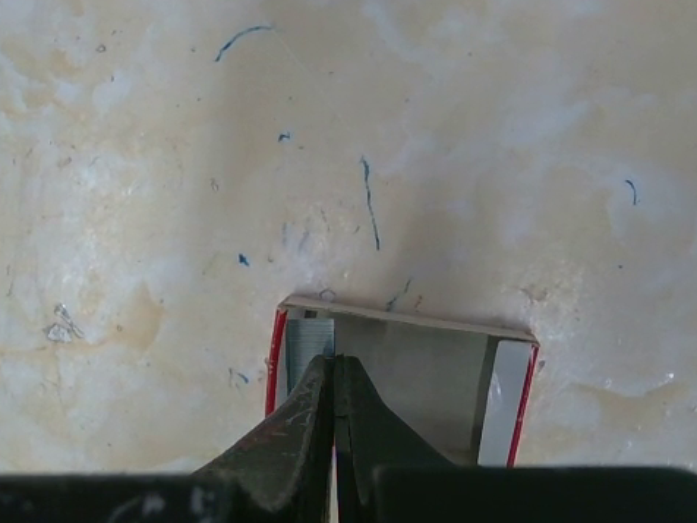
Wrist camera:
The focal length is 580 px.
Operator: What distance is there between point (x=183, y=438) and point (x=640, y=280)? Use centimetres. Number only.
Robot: 13.6
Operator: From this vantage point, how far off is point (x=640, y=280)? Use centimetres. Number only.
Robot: 14.6
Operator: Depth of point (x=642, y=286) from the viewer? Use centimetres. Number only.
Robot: 14.6
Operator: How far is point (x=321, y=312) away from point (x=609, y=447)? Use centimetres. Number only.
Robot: 8.7
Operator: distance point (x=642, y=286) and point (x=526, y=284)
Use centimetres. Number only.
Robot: 2.9
